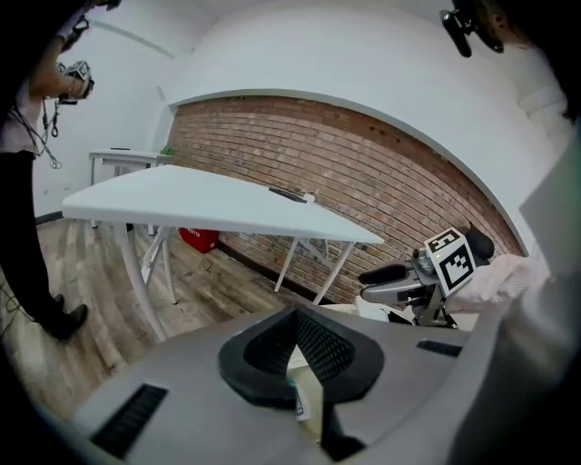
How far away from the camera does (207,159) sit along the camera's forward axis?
1.104m

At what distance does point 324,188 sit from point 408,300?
824mm

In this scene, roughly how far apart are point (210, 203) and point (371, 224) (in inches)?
36.30

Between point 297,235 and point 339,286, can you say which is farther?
point 339,286

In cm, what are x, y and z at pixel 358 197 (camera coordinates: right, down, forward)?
(43.1, -23.8, 82.5)

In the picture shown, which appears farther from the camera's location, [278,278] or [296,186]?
[278,278]

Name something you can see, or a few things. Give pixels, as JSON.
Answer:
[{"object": "bin", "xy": [312, 410]}]

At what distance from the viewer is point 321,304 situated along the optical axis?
1.072 m

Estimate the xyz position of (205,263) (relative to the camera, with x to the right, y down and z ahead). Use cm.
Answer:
(-72.7, 25.2, 103.0)

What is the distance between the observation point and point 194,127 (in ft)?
3.536

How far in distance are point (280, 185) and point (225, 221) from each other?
2.885 feet

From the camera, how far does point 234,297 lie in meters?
0.861

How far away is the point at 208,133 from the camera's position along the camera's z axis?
3.422 feet

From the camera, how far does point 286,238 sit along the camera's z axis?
1.041 meters

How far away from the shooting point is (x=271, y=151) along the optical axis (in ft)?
3.013

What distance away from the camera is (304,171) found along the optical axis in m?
0.887

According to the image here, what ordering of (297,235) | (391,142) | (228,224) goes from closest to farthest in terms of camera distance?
1. (228,224)
2. (297,235)
3. (391,142)

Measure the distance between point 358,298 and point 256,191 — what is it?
2.269 ft
